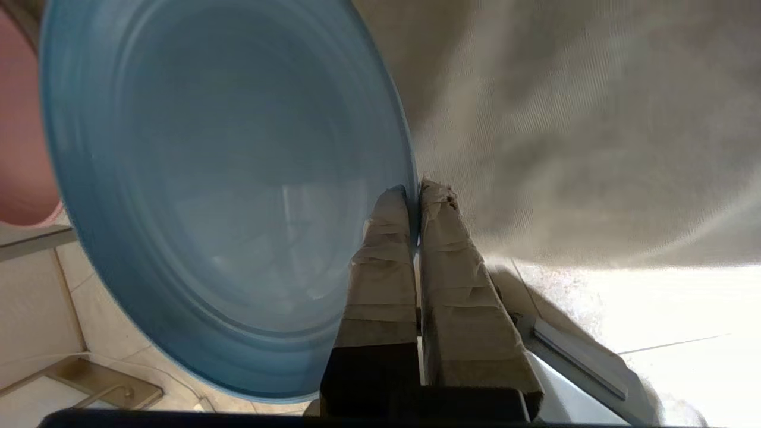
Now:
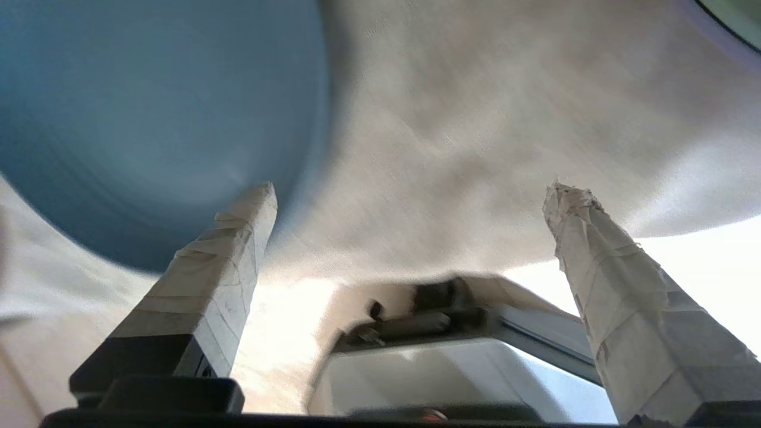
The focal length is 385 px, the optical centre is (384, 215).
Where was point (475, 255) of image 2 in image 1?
[533, 234]
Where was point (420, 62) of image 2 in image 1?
[521, 31]
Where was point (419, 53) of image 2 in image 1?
[522, 22]
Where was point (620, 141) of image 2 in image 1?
[712, 131]
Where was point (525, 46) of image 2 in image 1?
[632, 24]
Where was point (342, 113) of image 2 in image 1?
[435, 72]
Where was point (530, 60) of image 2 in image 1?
[633, 39]
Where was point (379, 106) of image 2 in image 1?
[472, 69]
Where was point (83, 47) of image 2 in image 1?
out of view
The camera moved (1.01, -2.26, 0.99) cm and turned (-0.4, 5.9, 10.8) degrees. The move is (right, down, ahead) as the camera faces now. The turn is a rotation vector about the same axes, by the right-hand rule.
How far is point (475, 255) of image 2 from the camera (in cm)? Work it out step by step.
In image 1: (533, 234)
Lens distortion: small
Without the rotation = (533, 234) rotated by (0.4, -5.9, -10.8) degrees = (490, 207)
Parallax in y = 207 − 255 = -48 px
Pixels from centre = 207 − 215 = -8 px
Depth = (focal length × move down − pixels from centre × move ahead) / parallax = (385 × (-2.26) − (-8) × 0.99) / (-48) = (-870.1 − (-7.92)) / (-48) = -862.18 / (-48) = 18.0 cm
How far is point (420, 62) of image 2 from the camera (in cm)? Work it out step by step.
In image 1: (521, 31)
Lens distortion: small
Without the rotation = (521, 31) rotated by (0.4, -5.9, -10.8) degrees = (443, 14)
Parallax in y = 14 − 62 = -48 px
Pixels from centre = 14 − 215 = -201 px
Depth = (focal length × move down − pixels from centre × move ahead) / parallax = (385 × (-2.26) − (-201) × 0.99) / (-48) = (-870.1 − (-198.99)) / (-48) = -671.11 / (-48) = 14.0 cm
